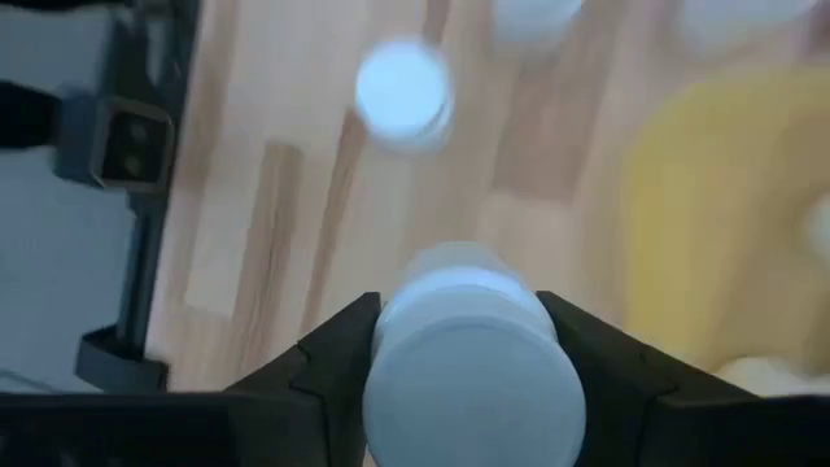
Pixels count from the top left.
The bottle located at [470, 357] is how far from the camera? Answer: 64 mm.
